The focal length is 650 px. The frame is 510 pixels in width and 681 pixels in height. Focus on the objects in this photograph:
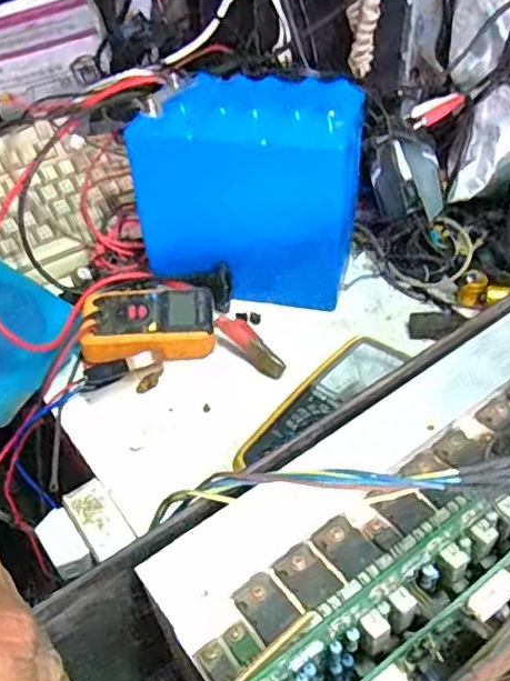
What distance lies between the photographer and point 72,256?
0.649m

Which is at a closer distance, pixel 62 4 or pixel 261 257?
pixel 261 257

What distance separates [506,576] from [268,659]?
118mm

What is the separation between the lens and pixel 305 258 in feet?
1.873

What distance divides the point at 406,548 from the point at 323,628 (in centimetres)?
5.5

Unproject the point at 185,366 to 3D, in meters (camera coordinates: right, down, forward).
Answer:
(-0.060, 0.022, 0.550)

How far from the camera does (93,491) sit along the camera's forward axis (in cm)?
45.5

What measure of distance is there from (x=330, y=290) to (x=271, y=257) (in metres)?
0.062

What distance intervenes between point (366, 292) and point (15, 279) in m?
0.336

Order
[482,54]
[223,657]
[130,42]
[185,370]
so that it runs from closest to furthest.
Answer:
[223,657] → [185,370] → [482,54] → [130,42]

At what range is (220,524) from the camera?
0.982ft

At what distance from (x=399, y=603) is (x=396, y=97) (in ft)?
1.708

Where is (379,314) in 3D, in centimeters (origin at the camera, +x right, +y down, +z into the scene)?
(11.2, -2.2, 59.2)

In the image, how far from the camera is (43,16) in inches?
28.27

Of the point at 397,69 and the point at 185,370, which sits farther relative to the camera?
the point at 397,69

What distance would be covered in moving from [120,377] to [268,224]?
179 mm

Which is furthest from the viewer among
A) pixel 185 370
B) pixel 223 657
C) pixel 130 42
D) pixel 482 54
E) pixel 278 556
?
pixel 130 42

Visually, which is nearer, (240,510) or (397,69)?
(240,510)

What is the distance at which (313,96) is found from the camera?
0.527 m

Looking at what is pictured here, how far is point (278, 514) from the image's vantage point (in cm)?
30.5

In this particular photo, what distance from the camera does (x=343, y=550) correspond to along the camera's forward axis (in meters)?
0.295

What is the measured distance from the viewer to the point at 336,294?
595mm

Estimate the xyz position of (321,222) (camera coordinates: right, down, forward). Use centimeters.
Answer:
(5.5, -9.7, 54.4)
